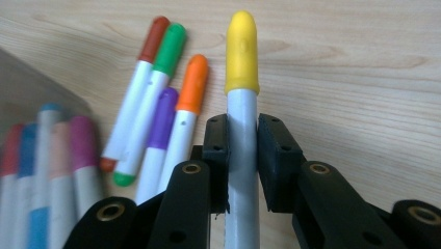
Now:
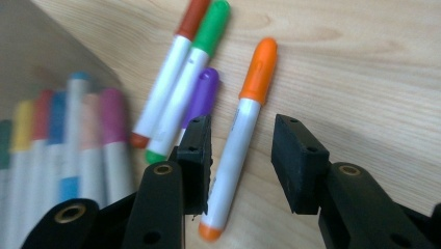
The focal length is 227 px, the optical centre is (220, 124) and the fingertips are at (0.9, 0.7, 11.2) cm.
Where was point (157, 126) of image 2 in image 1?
[124, 147]
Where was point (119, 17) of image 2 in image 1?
[87, 48]
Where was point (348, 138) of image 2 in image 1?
[304, 140]
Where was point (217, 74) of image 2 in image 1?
[177, 92]
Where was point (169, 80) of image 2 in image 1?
[133, 103]
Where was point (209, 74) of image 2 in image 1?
[169, 93]
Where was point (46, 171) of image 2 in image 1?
[15, 205]
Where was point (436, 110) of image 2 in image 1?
[376, 105]
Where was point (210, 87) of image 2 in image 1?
[171, 106]
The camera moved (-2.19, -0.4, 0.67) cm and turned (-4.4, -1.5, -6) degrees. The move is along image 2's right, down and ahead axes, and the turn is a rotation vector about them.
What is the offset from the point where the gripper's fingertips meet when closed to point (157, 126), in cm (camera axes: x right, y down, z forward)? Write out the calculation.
Match in image 1: (124, 147)
Lens distortion: small
Corrected for the turn = (124, 147) rotated by (4.4, 1.5, 6) degrees = (130, 120)
Shift in x = 130 − 157 = -27 px
Pixels from centre = 130 − 220 = -90 px
Depth = (focal length × move right − pixels from centre × move ahead) ÷ shift = (227 × (-2.19) − (-90) × 0.67) ÷ (-27) = (-497.13 − (-60.3)) ÷ (-27) = -436.83 ÷ (-27) = 16.2 cm
Right of the camera = (x − centre x) × depth ÷ focal length = (157 − 220) × 16.2 ÷ 227 = -4.5 cm
Down from the camera = (y − centre y) × depth ÷ focal length = (126 − 124) × 16.2 ÷ 227 = 0.1 cm
Offset = (right, down, depth) − fingertips = (-4.5, 0.1, 16.2) − (0.9, 0.7, 11.2) = (-5.4, -0.6, 5.0) cm
Is that point where the fingertips would close? no
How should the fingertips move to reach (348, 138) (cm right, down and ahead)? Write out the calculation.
Match in image 1: (304, 140)
Lens distortion: small
Corrected for the turn = (304, 140) rotated by (4.4, 1.5, 6) degrees = (309, 132)
Shift in x = 309 − 348 = -39 px
Pixels from centre = 309 − 220 = 89 px
Depth = (focal length × move right − pixels from centre × move ahead) ÷ shift = (227 × (-2.19) − 89 × 0.67) ÷ (-39) = (-497.13 − 59.63) ÷ (-39) = -556.76 ÷ (-39) = 14.3 cm
Right of the camera = (x − centre x) × depth ÷ focal length = (348 − 220) × 14.3 ÷ 227 = 8.1 cm
Down from the camera = (y − centre y) × depth ÷ focal length = (138 − 124) × 14.3 ÷ 227 = 0.9 cm
Offset = (right, down, depth) − fingertips = (8.1, 0.9, 14.3) − (0.9, 0.7, 11.2) = (7.2, 0.2, 3.1) cm
Is that point where the fingertips would close? no
